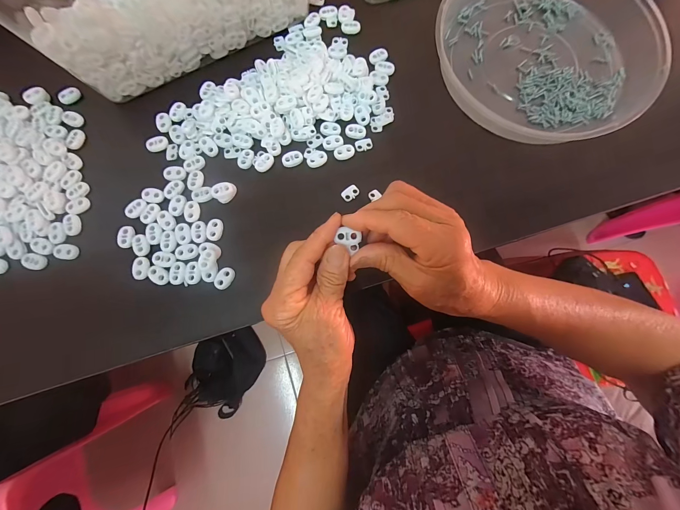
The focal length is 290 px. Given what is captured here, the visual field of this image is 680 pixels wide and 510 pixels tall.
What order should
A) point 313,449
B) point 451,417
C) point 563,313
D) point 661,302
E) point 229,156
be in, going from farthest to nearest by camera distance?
point 661,302
point 229,156
point 451,417
point 313,449
point 563,313

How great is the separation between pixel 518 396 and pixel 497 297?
0.437 ft

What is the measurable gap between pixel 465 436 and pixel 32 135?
1.699 feet

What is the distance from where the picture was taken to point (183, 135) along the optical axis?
31.8 cm

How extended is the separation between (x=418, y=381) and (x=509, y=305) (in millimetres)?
161

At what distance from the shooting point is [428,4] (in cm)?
35.5

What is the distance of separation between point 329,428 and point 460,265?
0.579ft

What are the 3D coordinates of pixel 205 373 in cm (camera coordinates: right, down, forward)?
(-44.1, 39.0, 96.2)

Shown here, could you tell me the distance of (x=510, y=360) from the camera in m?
0.337

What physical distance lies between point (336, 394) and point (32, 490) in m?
0.734

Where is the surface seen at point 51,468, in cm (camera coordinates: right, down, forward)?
(-58.5, 43.4, 59.4)

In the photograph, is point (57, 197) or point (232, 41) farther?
point (232, 41)

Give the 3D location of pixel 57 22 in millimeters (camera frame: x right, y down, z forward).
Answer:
(-241, -199, 250)

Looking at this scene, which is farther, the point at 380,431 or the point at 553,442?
the point at 380,431

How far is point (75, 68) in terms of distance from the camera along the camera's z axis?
0.276 metres

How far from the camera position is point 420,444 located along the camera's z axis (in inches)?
10.34

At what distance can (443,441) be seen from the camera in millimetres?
252

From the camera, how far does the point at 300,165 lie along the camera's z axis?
316mm

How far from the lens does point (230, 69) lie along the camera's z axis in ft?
1.110

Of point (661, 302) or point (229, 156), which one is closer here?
point (229, 156)

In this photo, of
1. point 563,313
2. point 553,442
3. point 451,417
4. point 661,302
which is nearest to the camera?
point 553,442

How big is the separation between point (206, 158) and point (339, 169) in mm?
144

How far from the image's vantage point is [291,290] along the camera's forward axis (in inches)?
8.33
